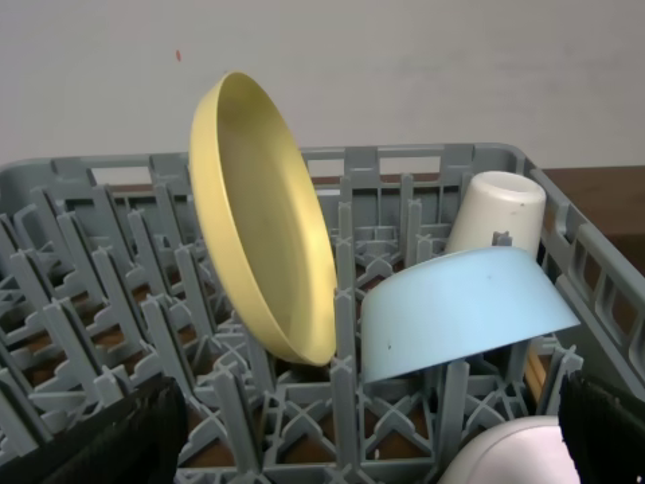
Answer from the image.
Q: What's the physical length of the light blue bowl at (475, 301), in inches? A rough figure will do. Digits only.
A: 4
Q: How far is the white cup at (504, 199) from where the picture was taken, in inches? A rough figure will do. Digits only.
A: 12
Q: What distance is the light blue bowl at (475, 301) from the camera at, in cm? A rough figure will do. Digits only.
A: 19
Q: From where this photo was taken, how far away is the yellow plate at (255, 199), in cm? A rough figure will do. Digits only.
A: 29
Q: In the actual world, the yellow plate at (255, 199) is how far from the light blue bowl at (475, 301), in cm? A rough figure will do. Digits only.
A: 17
